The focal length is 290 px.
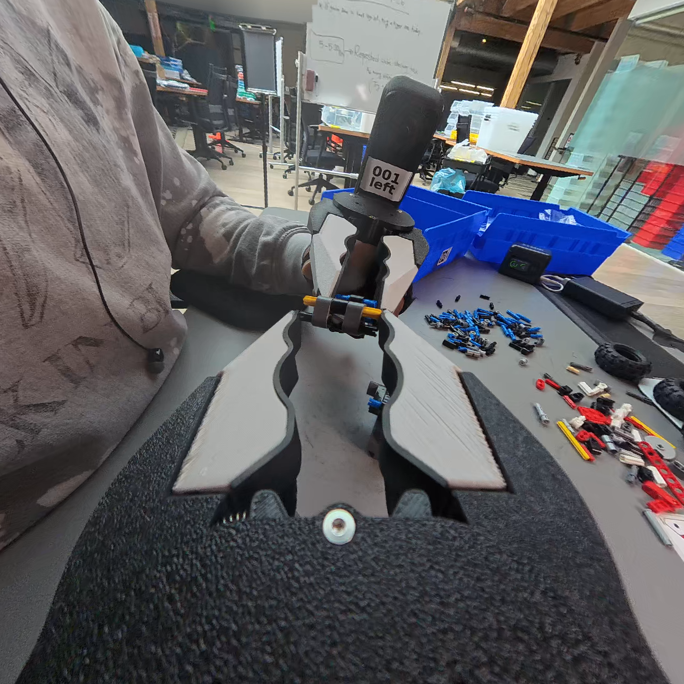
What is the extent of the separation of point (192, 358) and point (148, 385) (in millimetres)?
60

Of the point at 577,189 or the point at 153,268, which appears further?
the point at 577,189

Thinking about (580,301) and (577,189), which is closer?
(580,301)

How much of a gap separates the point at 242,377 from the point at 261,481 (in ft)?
0.117

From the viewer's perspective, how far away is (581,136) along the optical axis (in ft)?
15.508

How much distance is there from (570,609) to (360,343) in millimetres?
313

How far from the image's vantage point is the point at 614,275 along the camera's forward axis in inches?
110.67

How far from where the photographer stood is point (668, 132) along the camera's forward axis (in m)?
3.565

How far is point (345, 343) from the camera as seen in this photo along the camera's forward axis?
1.144 feet

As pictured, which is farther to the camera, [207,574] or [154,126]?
[154,126]

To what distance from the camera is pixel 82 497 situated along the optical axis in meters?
0.188

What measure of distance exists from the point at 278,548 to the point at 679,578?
311 millimetres

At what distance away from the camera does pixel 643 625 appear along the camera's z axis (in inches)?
6.86

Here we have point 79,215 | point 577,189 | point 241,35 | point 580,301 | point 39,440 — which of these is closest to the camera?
point 39,440

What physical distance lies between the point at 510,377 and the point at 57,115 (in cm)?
44.8

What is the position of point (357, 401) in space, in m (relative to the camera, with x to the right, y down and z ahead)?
(0.016, 0.058, 0.282)

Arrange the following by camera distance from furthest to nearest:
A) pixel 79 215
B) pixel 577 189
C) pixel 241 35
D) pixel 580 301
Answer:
pixel 577 189
pixel 241 35
pixel 580 301
pixel 79 215

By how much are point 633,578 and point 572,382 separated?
206 millimetres

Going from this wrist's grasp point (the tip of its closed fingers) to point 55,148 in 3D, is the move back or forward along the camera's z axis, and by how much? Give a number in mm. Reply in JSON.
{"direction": "forward", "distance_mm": 19}

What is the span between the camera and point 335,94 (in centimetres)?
200.5

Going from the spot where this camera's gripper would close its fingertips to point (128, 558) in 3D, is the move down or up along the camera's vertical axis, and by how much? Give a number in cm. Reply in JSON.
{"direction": "down", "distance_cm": 5.3}

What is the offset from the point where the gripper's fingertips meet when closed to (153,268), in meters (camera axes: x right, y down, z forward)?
(-0.165, -0.050, 0.098)

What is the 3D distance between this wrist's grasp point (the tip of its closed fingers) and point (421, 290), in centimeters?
36.5

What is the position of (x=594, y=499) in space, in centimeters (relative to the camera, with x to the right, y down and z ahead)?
(20.5, 12.8, 23.4)

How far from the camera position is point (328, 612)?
0.138 ft

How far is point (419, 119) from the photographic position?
8.07 inches

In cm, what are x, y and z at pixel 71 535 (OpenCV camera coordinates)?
(-16.2, 11.6, 17.2)
